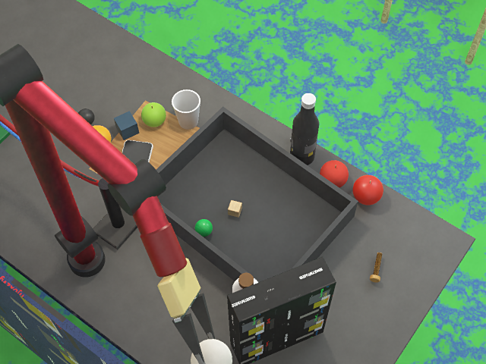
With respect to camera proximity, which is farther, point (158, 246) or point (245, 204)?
point (245, 204)

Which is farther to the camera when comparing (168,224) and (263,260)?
(263,260)

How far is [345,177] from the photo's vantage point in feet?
5.682

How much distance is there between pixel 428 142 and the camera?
277.7 cm

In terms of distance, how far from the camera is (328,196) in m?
1.725

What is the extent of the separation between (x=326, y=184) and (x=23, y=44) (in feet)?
2.981

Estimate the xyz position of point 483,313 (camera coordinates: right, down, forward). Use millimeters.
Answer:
(783, 429, 2444)

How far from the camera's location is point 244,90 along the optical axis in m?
2.902

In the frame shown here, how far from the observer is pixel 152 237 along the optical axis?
114.6 centimetres

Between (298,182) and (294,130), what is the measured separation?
5.65 inches

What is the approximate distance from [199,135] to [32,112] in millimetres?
727

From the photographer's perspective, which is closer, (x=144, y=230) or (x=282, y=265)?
(x=144, y=230)

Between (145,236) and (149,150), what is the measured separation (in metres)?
0.690

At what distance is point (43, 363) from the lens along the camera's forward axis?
2373mm

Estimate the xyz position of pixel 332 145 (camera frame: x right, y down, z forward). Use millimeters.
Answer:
(330, -136, 2774)

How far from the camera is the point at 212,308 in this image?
1.623m

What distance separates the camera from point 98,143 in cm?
109.9
